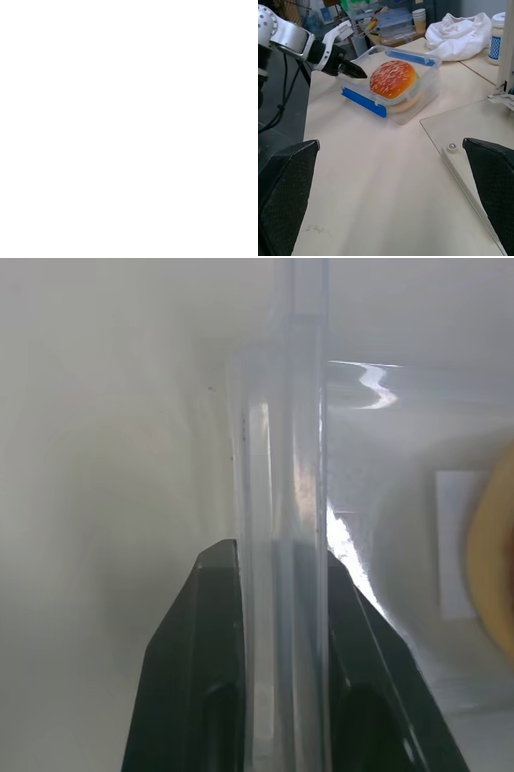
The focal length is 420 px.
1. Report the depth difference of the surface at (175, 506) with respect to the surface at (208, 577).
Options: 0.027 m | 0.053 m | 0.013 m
0.053 m
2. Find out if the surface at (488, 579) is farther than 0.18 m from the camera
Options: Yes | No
No
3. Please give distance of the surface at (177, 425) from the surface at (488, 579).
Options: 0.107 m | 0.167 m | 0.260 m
0.107 m
